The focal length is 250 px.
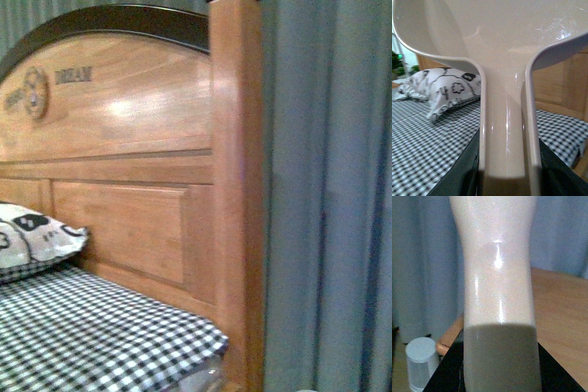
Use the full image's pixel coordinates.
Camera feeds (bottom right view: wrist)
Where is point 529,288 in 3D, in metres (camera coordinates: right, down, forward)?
(0.012, -0.002, 0.081)

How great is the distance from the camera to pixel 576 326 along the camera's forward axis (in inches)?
21.30

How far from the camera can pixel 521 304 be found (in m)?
0.076

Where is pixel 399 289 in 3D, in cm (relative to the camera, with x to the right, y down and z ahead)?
(-31.1, -1.4, 84.2)

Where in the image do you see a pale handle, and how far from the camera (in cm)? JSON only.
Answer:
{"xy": [494, 221], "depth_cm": 8.1}

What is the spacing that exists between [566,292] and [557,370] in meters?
0.601

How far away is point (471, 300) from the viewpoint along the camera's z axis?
3.06 inches

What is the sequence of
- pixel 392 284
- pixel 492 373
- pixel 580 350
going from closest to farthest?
1. pixel 492 373
2. pixel 580 350
3. pixel 392 284

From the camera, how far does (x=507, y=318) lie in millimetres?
73

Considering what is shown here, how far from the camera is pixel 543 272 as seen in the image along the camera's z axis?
0.734m

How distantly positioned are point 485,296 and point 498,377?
0.90 inches

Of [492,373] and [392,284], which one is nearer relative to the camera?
[492,373]

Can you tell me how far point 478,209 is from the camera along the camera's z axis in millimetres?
82

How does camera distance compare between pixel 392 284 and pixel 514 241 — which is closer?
pixel 514 241

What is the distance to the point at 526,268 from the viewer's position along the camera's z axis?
0.082 metres

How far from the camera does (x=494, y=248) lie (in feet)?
0.260

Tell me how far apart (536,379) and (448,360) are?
0.088 ft
